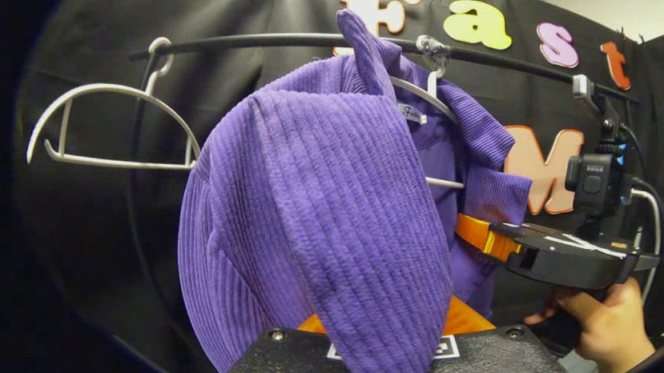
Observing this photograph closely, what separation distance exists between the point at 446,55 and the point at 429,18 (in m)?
0.551

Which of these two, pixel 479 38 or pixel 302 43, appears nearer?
pixel 302 43

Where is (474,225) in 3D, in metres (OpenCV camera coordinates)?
(0.133, 0.047, 0.216)

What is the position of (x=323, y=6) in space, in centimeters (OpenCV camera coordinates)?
(-7.2, -65.5, 64.9)

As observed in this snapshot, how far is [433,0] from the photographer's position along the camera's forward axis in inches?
22.44

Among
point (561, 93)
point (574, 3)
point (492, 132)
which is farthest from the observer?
point (574, 3)

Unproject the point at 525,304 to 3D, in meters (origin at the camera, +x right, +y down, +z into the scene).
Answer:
(0.558, 0.465, 0.558)

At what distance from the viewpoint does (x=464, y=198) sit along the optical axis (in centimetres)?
25.2

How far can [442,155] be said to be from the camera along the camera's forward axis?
0.872ft

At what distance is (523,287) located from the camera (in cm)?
55.8

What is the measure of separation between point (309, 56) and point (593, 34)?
3.817 ft

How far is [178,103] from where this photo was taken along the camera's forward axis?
18.22 inches

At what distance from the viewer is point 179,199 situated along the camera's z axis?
1.710ft

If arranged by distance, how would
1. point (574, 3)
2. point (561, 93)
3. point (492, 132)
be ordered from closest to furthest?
point (492, 132)
point (561, 93)
point (574, 3)

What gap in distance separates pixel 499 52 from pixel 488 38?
62mm

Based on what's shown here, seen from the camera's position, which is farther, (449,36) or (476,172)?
(449,36)

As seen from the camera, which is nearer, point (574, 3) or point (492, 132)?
point (492, 132)

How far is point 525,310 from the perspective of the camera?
55.8 cm

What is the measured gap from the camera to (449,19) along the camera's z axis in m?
0.560

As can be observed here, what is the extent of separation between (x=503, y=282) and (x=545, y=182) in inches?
13.91

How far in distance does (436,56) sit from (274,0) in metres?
0.774

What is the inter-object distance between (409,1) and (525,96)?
50.1cm

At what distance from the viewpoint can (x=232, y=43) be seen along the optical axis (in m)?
0.243
